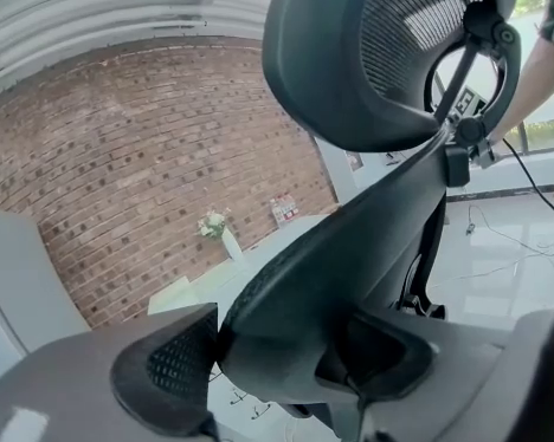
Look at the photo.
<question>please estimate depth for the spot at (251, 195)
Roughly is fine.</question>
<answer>1284 millimetres</answer>
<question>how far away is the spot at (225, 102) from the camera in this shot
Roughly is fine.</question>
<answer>1185 millimetres</answer>
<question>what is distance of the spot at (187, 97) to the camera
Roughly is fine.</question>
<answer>1025 millimetres</answer>
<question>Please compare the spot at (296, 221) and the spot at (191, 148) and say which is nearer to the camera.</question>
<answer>The spot at (191, 148)</answer>
